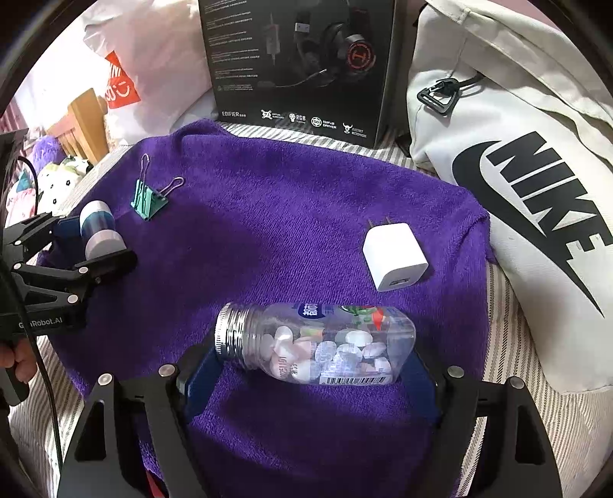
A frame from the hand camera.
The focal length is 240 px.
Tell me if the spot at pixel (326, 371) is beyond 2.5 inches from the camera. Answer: Yes.
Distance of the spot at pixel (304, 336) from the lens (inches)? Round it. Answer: 3 inches.
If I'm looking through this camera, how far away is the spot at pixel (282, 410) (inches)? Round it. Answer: 4 inches.
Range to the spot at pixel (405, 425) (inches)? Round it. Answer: 4 inches.
